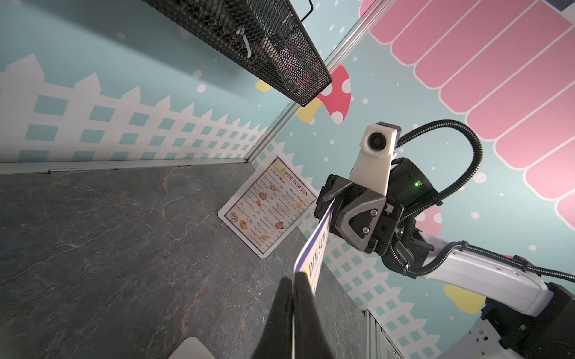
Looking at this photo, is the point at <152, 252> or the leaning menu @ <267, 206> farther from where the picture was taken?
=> the leaning menu @ <267, 206>
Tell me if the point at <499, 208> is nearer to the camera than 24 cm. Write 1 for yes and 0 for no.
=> 0
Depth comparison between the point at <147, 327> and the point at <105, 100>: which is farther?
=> the point at <105, 100>
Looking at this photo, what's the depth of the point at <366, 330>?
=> 67 cm
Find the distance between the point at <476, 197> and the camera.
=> 61 cm
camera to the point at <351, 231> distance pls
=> 21 cm
